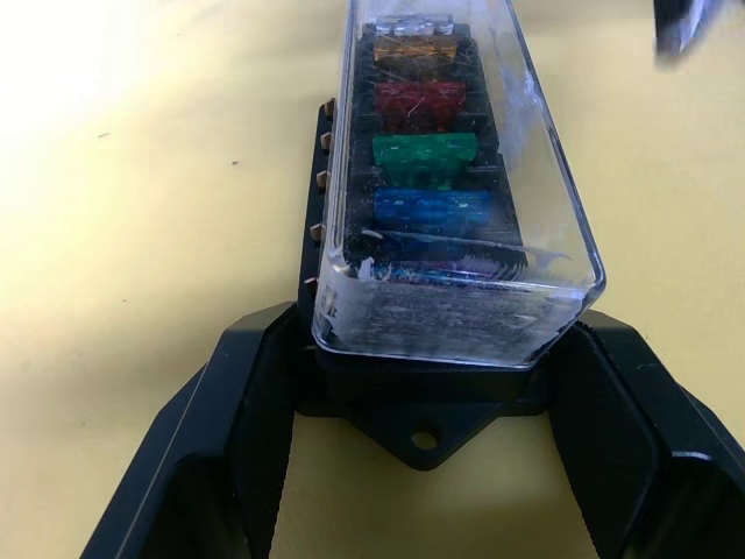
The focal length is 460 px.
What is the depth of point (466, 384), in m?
0.077
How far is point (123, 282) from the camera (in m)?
0.119
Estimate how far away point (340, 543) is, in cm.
8.0
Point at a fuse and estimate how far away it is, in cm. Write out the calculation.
Pixel: (431, 160)
Endpoints: (375, 161), (472, 161)
Size in the image = 472 - 375 = 97 px
Real size ~ 1.9 cm
Depth = focal length * real size / size in the image = 460 * 1.9 / 97 = 9.0 cm
